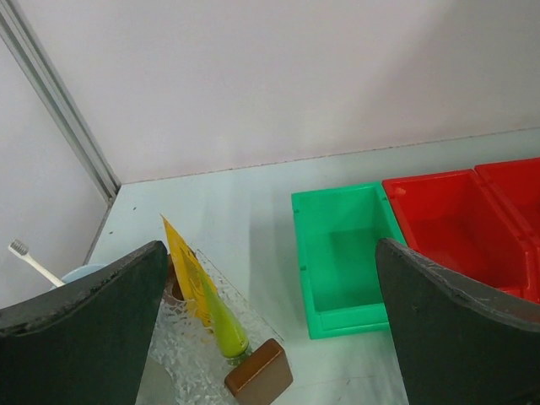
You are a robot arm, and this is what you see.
The camera depth at point (356, 235) is 51.4 centimeters.
Of point (267, 81) and point (425, 238), the shallower in depth is point (425, 238).
Of point (537, 151) and point (104, 310), the lower depth value goes to point (104, 310).
Weighing point (8, 35) against point (312, 162) for camera distance, the nearer is point (8, 35).
